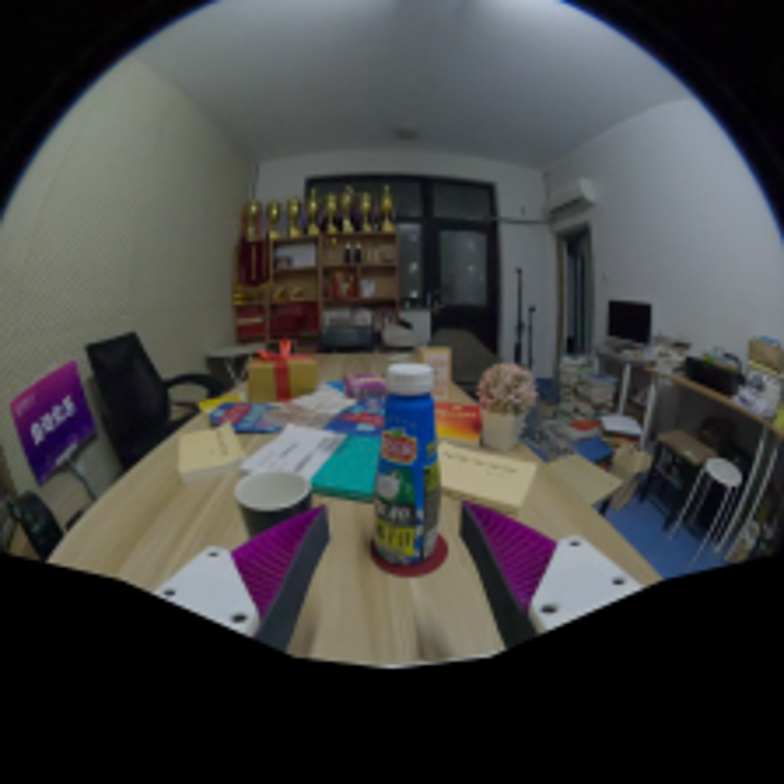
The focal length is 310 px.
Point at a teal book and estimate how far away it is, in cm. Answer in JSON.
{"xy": [348, 463], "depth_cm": 50.3}
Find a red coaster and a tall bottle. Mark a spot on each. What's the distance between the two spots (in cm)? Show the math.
Red coaster: at (411, 568), depth ≈ 29.2 cm
Tall bottle: at (407, 463), depth ≈ 26.8 cm
Gap across the image ≈ 12.9 cm
Depth gap = 29.2 − 26.8 = 2.4 cm
Straight-line distance = √(gap across the image² + depth gap²) = √(12.9² + 2.4²) = 13.1 cm
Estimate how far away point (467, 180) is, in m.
3.125
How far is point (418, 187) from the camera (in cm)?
318.6
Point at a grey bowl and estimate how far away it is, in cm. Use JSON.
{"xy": [274, 498], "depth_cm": 30.5}
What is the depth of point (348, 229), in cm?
294.6
